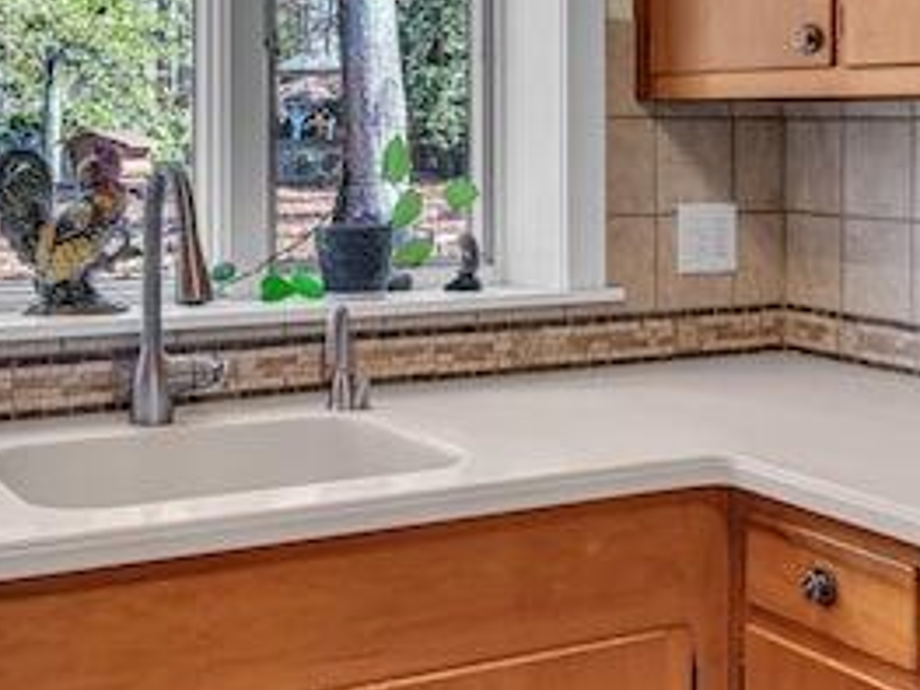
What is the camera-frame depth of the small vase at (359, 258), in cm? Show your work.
Edge pixels: (316, 256), (392, 256)
Real span across the view ~ 12.4 cm
Span in the image = 392 - 316 = 76 px
Focal length ~ 1590 px
Depth = focal length * real span / span in the image = 1590 * 12.4 / 76 = 259.4 cm
